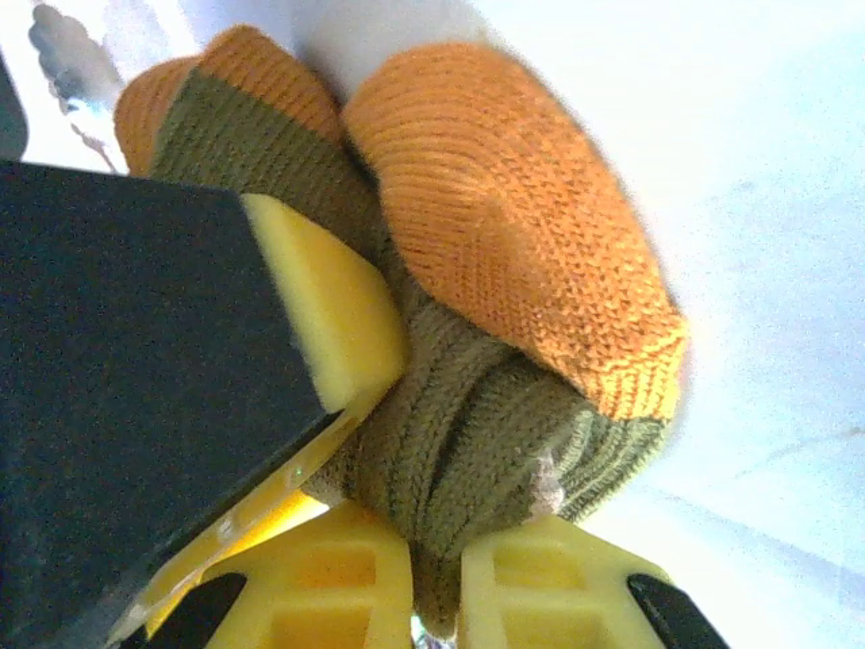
Q: What's the minimum gripper opening that fits around the sock at [511, 222]? [inches] Digits only.
A: 1.2
Q: Work out how long the sock at [511, 222] is. [inches] Digits only.
A: 2.5
Q: distance camera the sock at [511, 222]
[inches] Digits only.
A: 2.8
